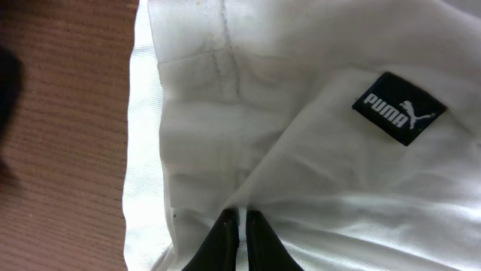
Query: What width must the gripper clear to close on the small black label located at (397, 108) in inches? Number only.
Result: 0.9
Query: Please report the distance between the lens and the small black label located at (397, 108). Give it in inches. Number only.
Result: 3.2
